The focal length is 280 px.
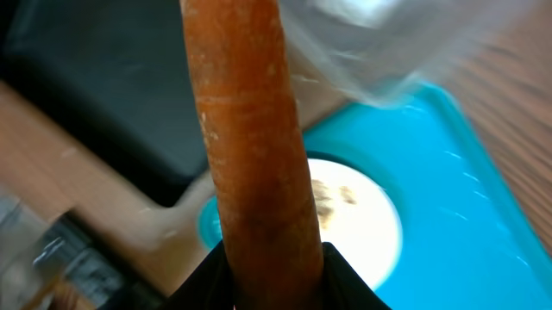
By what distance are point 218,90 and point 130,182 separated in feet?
1.033

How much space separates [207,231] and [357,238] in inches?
6.88

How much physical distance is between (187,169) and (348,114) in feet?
0.624

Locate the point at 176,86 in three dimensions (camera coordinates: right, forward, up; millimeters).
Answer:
(-107, 297, 74)

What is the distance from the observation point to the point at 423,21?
0.247 metres

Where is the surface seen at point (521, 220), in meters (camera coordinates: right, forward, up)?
(0.243, 0.276, -0.065)

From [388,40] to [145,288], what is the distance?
1.352ft

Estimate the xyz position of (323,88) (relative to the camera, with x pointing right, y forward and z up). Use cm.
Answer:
(4.6, 27.9, 6.7)

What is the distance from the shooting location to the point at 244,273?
77mm

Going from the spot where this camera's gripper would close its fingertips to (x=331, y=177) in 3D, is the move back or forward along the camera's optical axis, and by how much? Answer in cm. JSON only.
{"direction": "forward", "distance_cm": 19.7}

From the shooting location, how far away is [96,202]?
36.2 cm

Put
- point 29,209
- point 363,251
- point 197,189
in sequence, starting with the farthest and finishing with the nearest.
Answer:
point 29,209
point 197,189
point 363,251

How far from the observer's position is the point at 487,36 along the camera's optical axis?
0.247 metres

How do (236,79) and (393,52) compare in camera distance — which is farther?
(393,52)

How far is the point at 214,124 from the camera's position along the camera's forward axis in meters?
0.075

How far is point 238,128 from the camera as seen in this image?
72mm

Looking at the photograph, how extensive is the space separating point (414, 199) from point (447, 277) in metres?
0.109

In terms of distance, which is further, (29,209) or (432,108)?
(29,209)

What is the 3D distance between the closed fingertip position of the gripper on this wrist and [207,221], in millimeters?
256

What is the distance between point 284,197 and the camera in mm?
75

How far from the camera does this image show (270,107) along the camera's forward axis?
7.3 cm

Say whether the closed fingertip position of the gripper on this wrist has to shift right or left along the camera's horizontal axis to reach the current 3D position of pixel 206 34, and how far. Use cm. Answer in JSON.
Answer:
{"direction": "left", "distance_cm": 1.7}

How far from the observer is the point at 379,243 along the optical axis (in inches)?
11.98

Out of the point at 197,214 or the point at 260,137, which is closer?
the point at 260,137

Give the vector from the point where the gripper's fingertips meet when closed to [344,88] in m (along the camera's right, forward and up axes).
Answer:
(0.067, 0.179, 0.100)

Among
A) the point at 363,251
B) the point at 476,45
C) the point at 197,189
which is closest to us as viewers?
the point at 476,45

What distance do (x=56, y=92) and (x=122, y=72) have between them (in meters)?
0.088
